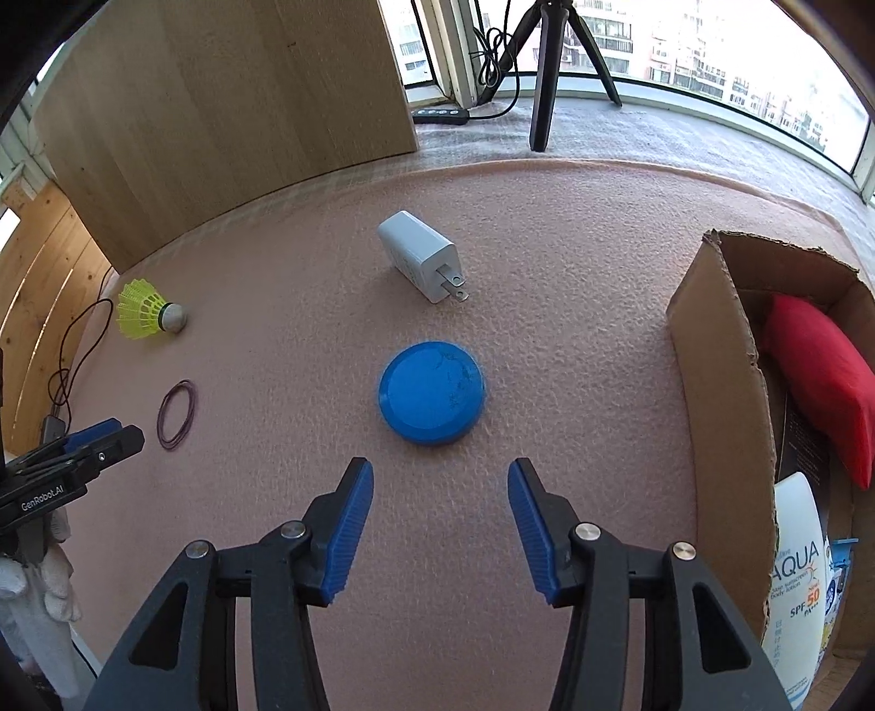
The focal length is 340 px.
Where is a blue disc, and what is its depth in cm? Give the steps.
Position in the image: (432, 391)
Edge pixels: (381, 412), (481, 375)
Apparent span = sqrt((481 - 381)^2 + (412 - 375)^2) = 107 px
Real span: about 4.9 cm
Depth = focal length * real span / apparent span = 340 * 4.9 / 107 = 15.6 cm
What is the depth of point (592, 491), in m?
0.132
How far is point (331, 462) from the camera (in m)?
0.162
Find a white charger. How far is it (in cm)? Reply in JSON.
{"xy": [424, 255], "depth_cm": 15.8}
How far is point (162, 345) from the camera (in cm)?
23.9
